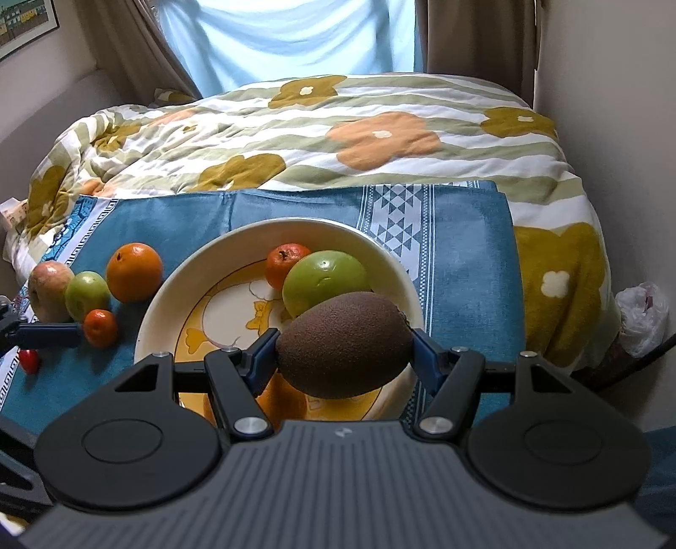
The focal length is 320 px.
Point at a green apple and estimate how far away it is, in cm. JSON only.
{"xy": [324, 281], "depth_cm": 18.5}
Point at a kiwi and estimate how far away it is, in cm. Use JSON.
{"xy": [344, 344], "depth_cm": 11.5}
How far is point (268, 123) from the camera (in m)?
0.923
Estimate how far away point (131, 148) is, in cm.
98.4
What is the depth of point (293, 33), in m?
1.213
